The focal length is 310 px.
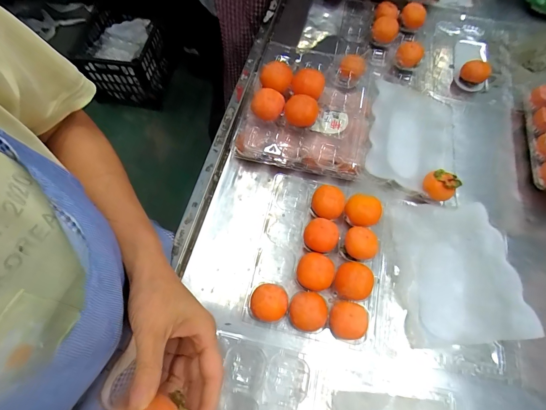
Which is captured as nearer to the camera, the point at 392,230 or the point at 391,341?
the point at 391,341

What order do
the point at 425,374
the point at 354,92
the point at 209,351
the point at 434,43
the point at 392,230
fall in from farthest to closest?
the point at 434,43, the point at 354,92, the point at 392,230, the point at 425,374, the point at 209,351

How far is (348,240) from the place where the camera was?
428 mm

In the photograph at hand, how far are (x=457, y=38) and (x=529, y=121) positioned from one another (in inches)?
8.98

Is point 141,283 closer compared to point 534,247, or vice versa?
point 141,283

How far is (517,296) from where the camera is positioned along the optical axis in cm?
41.0

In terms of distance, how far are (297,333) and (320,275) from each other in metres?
0.08

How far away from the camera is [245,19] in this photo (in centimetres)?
70.8

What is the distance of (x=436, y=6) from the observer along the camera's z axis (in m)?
0.66

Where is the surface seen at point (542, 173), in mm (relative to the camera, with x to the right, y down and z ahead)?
(432, -51, 498)

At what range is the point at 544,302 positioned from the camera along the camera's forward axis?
44.6 centimetres

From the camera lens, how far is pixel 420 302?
0.43 meters

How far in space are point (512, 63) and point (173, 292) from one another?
29.65 inches

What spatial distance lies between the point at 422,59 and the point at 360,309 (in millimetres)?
500

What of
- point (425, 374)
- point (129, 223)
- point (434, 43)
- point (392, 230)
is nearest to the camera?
point (129, 223)

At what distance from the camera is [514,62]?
61.5 cm

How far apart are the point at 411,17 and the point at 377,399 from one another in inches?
27.34

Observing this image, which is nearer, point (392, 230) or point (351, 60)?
point (392, 230)

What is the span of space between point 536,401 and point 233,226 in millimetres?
450

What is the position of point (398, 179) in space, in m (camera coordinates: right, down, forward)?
(0.195, -0.040, 0.485)

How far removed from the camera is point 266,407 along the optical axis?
0.38 metres

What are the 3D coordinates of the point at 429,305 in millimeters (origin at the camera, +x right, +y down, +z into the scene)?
(216, 139, 428)

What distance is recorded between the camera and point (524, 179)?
0.52 meters
